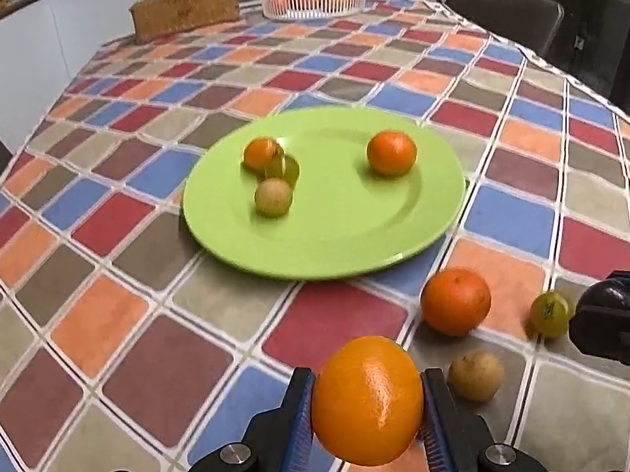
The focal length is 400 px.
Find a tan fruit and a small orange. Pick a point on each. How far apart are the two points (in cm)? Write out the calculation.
Tan fruit: at (474, 375), depth: about 19.1 cm
Small orange: at (365, 404), depth: about 10.1 cm
Offset across the image: about 5.6 cm
Depth offset = 19.1 - 10.1 = 9.0 cm
Distance = sqrt(offset across the image^2 + depth offset^2) = sqrt(5.6^2 + 9.0^2) = 10.6 cm
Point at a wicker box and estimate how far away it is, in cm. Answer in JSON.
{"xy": [209, 3], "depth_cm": 70.0}
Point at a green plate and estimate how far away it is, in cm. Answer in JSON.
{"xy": [351, 221], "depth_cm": 28.6}
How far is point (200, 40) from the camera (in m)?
0.654
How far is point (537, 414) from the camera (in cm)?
19.7
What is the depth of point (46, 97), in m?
1.141
